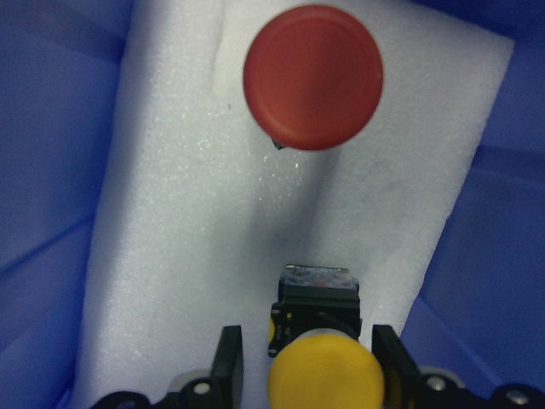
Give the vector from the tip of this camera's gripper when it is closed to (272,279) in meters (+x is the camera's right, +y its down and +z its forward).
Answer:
(-0.014, -0.020, 0.040)

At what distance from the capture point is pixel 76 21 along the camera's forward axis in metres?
0.131

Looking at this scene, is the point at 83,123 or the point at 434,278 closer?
the point at 83,123

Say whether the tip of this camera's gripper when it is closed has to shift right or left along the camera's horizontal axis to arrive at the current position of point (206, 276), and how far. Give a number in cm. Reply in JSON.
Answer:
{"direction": "left", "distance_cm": 4.6}

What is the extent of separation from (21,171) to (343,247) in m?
0.140

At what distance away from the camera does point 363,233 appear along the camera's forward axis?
0.650ft

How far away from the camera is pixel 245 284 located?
0.199 metres

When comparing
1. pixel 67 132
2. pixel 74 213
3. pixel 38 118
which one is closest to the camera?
pixel 38 118

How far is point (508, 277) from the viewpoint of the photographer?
0.154 meters

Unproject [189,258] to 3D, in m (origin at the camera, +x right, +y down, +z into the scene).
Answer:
(-0.042, 0.026, 0.194)

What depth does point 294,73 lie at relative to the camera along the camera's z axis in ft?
0.342

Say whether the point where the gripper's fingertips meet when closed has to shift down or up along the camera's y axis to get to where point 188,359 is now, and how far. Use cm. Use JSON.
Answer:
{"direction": "down", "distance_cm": 2.2}

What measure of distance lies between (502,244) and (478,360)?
0.157 feet

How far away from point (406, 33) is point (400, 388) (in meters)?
0.149

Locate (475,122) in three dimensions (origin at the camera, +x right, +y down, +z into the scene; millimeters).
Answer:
(97, -41, 191)

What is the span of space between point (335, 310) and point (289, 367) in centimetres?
4.0

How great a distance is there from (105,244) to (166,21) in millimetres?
106

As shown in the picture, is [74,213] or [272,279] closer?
[74,213]

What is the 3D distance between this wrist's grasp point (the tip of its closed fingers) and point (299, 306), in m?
0.016

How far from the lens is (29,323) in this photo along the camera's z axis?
0.152m

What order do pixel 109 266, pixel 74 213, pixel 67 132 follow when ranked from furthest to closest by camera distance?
1. pixel 109 266
2. pixel 74 213
3. pixel 67 132

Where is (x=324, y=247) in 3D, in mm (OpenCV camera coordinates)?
(25, 21, 198)

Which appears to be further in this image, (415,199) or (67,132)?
(415,199)

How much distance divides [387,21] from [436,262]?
119mm

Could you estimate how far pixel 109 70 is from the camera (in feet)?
0.544

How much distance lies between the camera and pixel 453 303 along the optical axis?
0.597 feet

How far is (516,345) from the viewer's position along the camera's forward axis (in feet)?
0.466
